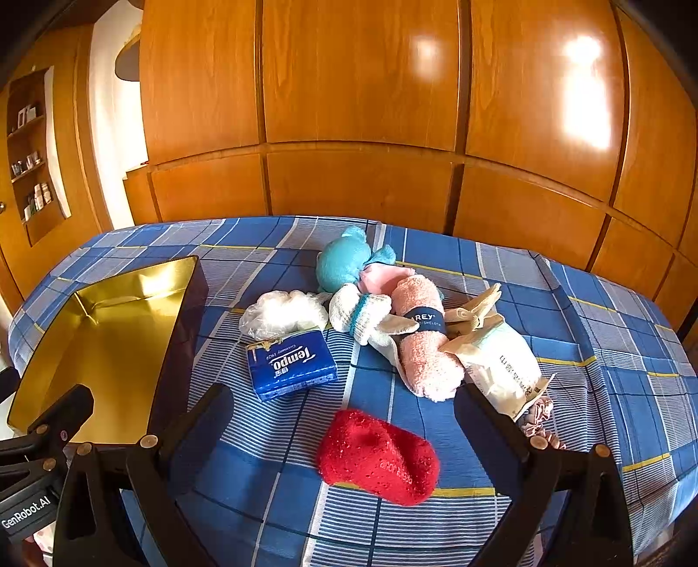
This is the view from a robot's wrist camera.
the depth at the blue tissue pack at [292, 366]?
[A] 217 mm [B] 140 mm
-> A
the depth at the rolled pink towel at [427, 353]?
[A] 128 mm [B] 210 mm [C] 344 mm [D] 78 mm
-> B
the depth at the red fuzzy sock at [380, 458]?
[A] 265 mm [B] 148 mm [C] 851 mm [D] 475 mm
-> B
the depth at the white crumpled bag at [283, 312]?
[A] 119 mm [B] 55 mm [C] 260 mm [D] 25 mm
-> C
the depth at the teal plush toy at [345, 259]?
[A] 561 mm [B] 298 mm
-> B
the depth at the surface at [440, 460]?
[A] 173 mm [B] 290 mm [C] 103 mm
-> A
